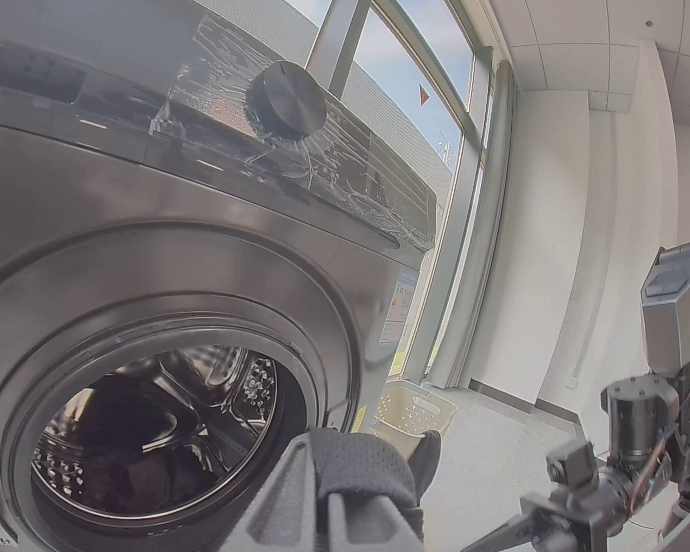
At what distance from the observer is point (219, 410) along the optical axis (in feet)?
1.75

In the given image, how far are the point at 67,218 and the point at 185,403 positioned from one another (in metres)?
0.50

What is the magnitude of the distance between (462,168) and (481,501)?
6.819 feet

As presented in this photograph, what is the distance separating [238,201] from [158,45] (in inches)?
4.38

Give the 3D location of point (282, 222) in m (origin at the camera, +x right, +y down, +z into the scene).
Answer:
(-0.048, -0.042, 0.213)

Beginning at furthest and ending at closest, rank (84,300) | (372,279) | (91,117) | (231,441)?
1. (231,441)
2. (372,279)
3. (84,300)
4. (91,117)

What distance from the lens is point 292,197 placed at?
0.697ft

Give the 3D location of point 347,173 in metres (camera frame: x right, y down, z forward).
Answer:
(0.003, -0.092, 0.246)

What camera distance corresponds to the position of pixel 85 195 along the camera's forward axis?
11.0cm

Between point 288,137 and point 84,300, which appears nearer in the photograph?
point 84,300

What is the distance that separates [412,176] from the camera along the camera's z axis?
0.35 metres

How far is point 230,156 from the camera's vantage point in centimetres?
16.6

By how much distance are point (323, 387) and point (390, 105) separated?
4.758 feet

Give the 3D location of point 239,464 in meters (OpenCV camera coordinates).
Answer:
(-0.149, 0.277, 0.343)

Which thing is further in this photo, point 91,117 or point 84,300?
point 84,300

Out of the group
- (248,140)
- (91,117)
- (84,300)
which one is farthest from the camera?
(248,140)

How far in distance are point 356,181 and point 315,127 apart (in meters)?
0.07

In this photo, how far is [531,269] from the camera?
2.07 meters

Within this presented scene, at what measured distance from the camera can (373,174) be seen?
0.915 feet

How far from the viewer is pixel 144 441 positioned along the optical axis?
406 millimetres

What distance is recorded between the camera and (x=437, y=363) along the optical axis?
2141 millimetres

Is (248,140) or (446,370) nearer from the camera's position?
(248,140)

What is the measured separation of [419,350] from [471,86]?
7.087ft
